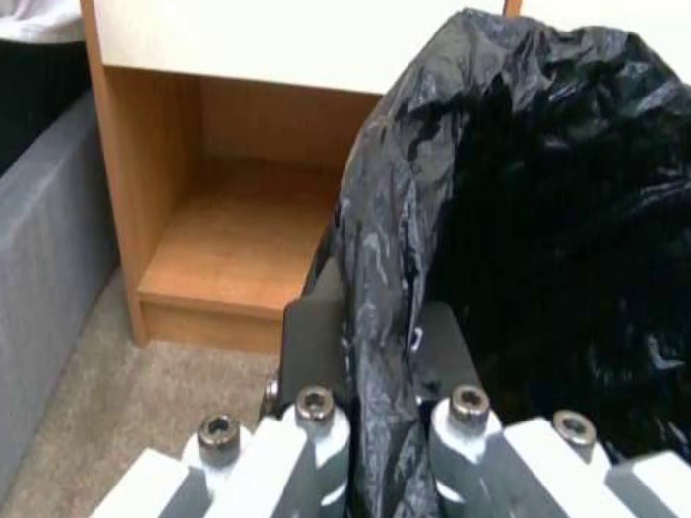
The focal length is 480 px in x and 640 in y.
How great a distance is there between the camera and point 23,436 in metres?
0.467

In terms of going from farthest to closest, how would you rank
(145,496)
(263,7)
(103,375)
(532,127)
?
(103,375), (263,7), (532,127), (145,496)

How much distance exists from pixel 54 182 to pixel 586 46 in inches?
20.97

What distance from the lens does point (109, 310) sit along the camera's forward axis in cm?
63.3

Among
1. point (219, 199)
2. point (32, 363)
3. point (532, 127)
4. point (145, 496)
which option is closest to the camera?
point (145, 496)

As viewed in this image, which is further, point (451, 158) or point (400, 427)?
point (451, 158)

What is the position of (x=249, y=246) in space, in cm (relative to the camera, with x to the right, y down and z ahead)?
(-13.3, -1.3, 64.8)

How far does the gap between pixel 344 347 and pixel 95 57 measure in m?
0.442

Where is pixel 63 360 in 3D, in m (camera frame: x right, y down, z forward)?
(-0.339, 0.091, 0.548)

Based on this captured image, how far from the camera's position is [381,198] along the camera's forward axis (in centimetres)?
11.6

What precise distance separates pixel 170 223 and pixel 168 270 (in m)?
0.084

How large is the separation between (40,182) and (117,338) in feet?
0.589

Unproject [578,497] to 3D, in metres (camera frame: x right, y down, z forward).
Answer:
(0.034, 0.026, 0.072)

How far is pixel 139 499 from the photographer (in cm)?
7.4

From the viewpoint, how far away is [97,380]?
1.831ft

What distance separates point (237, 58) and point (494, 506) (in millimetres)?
418

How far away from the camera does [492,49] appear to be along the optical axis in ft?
0.475

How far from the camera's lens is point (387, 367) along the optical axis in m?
0.100

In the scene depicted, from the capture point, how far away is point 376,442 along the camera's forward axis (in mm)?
92

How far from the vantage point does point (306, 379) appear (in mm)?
102

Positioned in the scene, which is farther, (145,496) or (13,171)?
(13,171)

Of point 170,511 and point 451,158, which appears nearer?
point 170,511

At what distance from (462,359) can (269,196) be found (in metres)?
0.648
